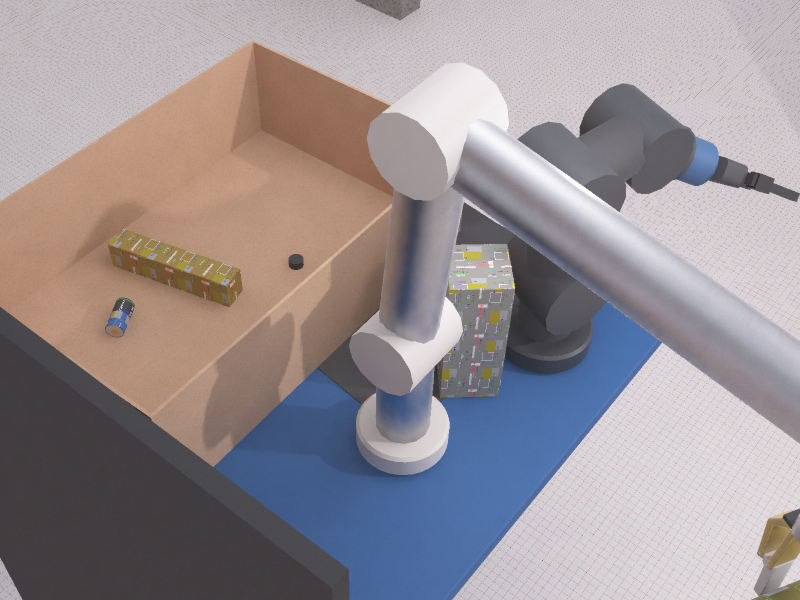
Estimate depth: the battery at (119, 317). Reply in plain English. The picture puts the battery at (119, 317) at a depth of 1.34 metres.
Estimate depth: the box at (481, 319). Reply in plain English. The picture puts the box at (481, 319) at a depth of 1.19 metres.
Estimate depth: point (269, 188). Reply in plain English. The picture puts point (269, 188) at a depth of 1.57 metres.
